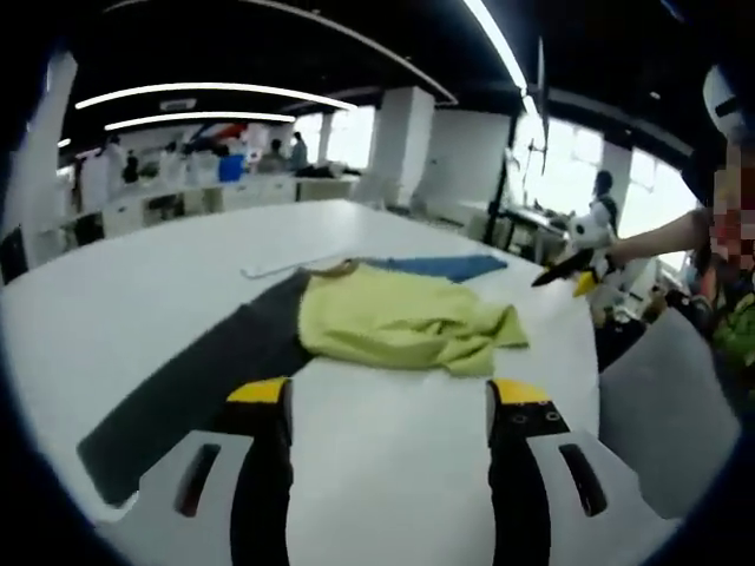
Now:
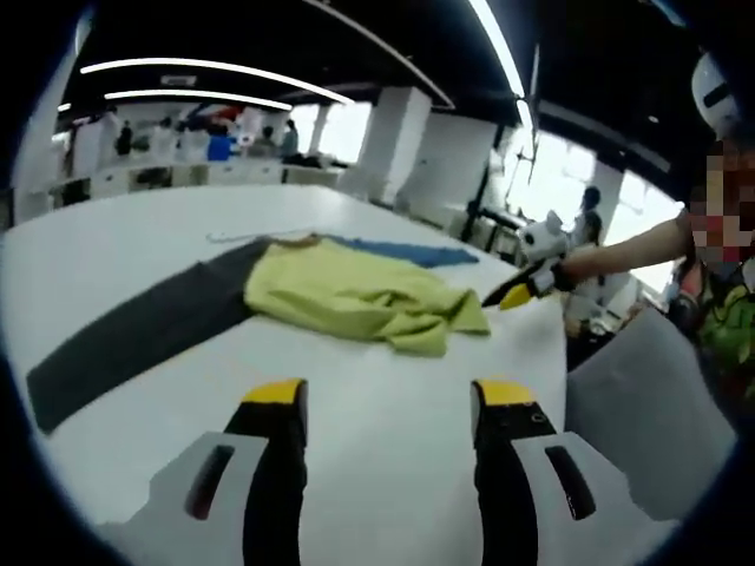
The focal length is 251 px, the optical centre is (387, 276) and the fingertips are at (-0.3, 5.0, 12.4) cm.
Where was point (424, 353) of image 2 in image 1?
[477, 374]
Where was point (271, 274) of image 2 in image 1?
[318, 310]
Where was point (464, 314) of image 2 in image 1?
[505, 330]
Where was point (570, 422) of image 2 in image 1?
[604, 425]
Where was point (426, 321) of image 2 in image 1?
[475, 343]
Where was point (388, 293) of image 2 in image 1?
[438, 321]
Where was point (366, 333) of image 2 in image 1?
[423, 362]
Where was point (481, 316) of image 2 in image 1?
[521, 330]
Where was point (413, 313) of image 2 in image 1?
[462, 336]
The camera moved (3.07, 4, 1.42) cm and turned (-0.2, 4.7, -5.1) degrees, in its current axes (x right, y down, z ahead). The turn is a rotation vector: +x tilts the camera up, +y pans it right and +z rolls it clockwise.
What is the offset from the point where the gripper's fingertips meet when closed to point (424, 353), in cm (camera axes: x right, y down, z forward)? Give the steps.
Same point in image 1: (477, 374)
Lens distortion: too large to triangulate
Depth by eye ≈ 27.0 cm
Right of the camera ≈ 4.2 cm
Down from the camera ≈ 8.6 cm
Offset = (right, down, depth) − fingertips = (4.2, 8.6, 27.0) − (-0.3, 5.0, 12.4) = (4.5, 3.6, 14.6) cm
Between the fingers? no
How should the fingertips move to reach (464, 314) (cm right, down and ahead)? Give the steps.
Same point in image 1: (505, 330)
Lens distortion: too large to triangulate
Depth by eye ≈ 34.0 cm
Right of the camera ≈ 10.9 cm
Down from the camera ≈ 5.3 cm
Offset = (right, down, depth) − fingertips = (10.9, 5.3, 34.0) − (-0.3, 5.0, 12.4) = (11.2, 0.3, 21.6) cm
Between the fingers? no
